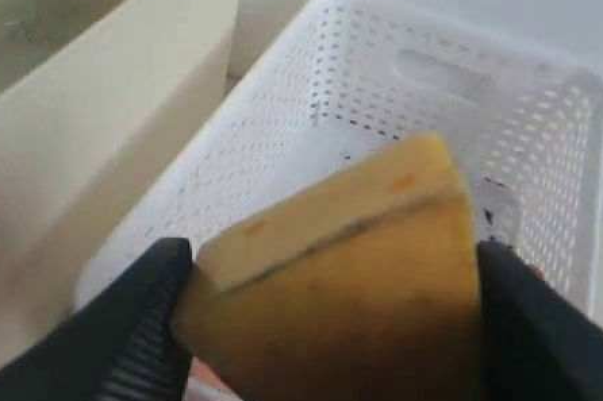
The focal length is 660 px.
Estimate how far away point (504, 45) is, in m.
0.320
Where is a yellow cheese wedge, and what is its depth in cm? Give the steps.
Pixel: (333, 305)
Opposite edges: (181, 299), (477, 293)
Size in pixels = sqrt((477 - 181)^2 + (299 - 293)^2) = 296 px
Real size ≈ 4.5 cm
Distance = focal length * real size / size in pixels = 660 * 4.5 / 296 = 10.0 cm
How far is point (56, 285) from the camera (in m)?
0.250
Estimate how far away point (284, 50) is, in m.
0.298
